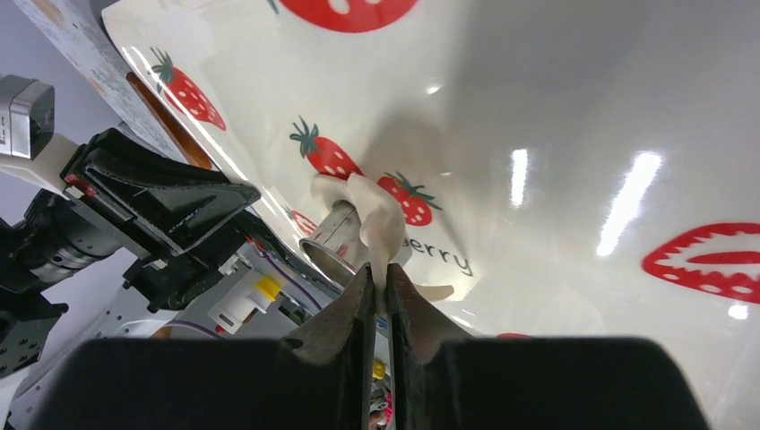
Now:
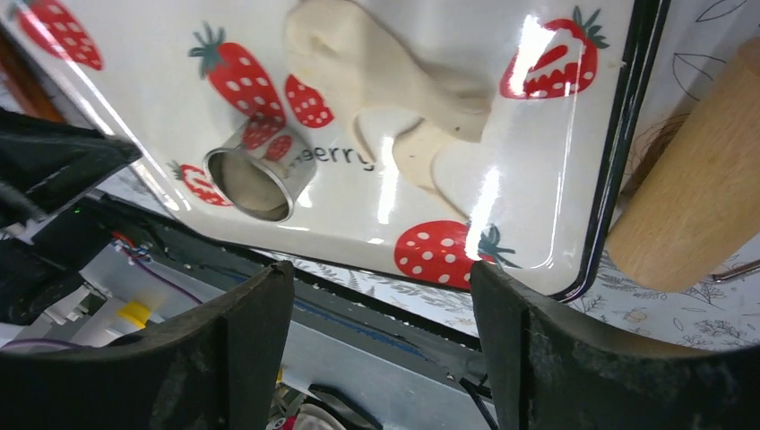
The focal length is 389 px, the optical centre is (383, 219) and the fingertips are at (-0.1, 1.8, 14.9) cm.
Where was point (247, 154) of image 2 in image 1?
[328, 251]
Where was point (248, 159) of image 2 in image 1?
[328, 254]
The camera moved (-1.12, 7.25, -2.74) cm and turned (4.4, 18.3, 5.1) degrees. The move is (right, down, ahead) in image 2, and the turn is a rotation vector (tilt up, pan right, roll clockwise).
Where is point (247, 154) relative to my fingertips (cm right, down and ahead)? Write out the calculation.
Match in image 1: (328, 251)
Lens distortion: small
With the camera's turn undone = (328, 251) rotated by (-4.4, -18.3, -5.1) degrees = (194, 298)
Shift in y = 298 − 154 = 144 px
Pixels from centre = 298 − 219 = 79 px
Depth = (focal length × move down − pixels from centre × move ahead) ÷ shift = (389 × 7.25 − 79 × (-2.74)) ÷ 144 = (2820.25 − (-216.46)) ÷ 144 = 3036.71 ÷ 144 = 21.1 cm
Right of the camera = (x − centre x) × depth ÷ focal length = (247 − 383) × 21.1 ÷ 389 = -7.4 cm
Down from the camera = (y − centre y) × depth ÷ focal length = (154 − 219) × 21.1 ÷ 389 = -3.5 cm
Offset = (right, down, depth) − fingertips = (-7.4, -3.5, 21.1) − (-0.1, 1.8, 14.9) = (-7.3, -5.3, 6.2) cm
Is that point where the fingertips would close? no
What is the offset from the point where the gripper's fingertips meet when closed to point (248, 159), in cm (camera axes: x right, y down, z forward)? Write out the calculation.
Match in image 1: (328, 254)
Lens distortion: small
With the camera's turn undone = (328, 254) rotated by (-4.4, -18.3, -5.1) degrees = (194, 301)
Shift in y = 301 − 159 = 142 px
Pixels from centre = 301 − 219 = 82 px
Depth = (focal length × move down − pixels from centre × move ahead) ÷ shift = (389 × 7.25 − 82 × (-2.74)) ÷ 142 = (2820.25 − (-224.68)) ÷ 142 = 3044.93 ÷ 142 = 21.4 cm
Right of the camera = (x − centre x) × depth ÷ focal length = (248 − 383) × 21.4 ÷ 389 = -7.4 cm
Down from the camera = (y − centre y) × depth ÷ focal length = (159 − 219) × 21.4 ÷ 389 = -3.3 cm
Offset = (right, down, depth) − fingertips = (-7.4, -3.3, 21.4) − (-0.1, 1.8, 14.9) = (-7.3, -5.1, 6.5) cm
Is that point where the fingertips would close? no
